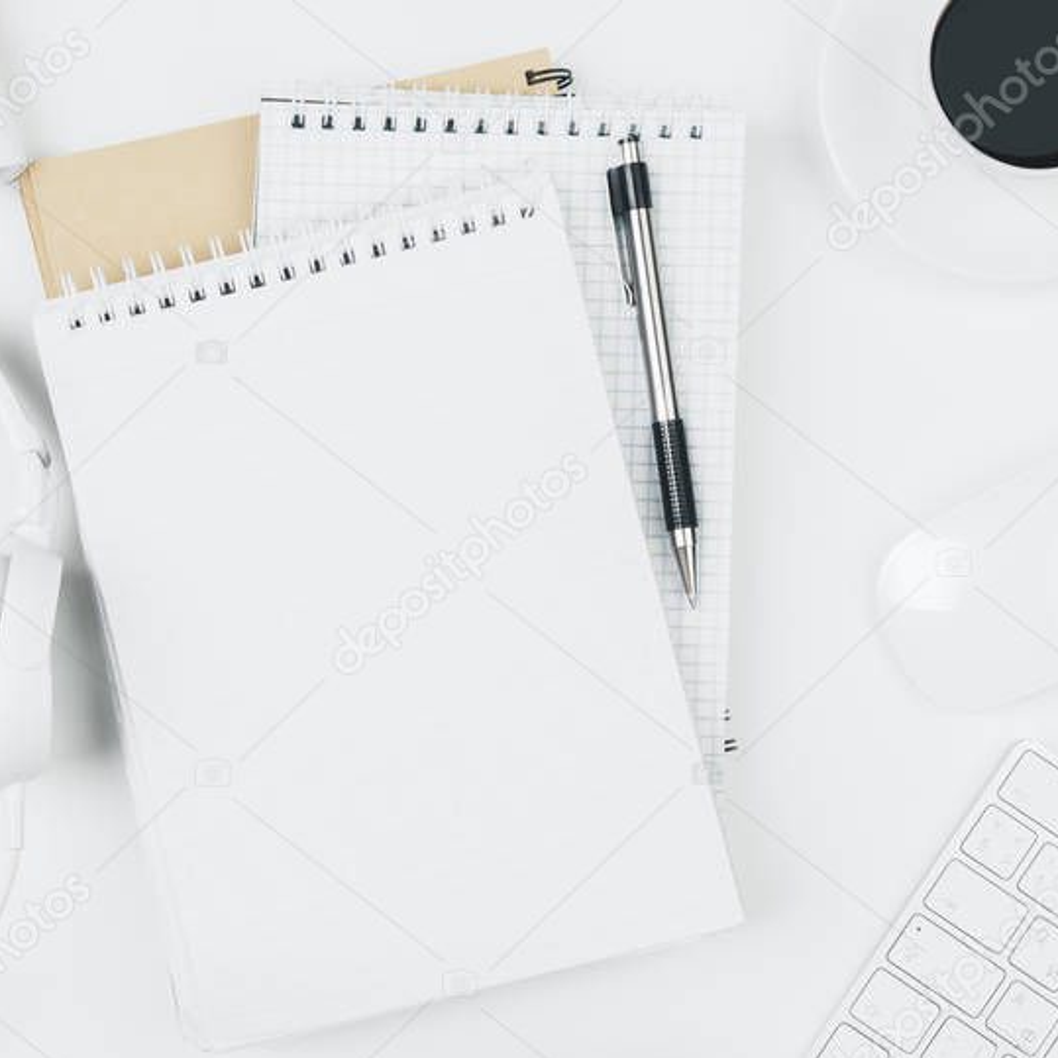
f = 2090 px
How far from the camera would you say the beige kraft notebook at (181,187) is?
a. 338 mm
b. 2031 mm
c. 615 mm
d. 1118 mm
c

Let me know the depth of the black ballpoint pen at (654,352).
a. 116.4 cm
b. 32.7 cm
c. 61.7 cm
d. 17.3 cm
c

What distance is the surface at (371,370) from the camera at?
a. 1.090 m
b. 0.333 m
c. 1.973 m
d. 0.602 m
d

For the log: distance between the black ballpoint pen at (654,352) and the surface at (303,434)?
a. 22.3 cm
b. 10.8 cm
b

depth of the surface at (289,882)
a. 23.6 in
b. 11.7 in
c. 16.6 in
a

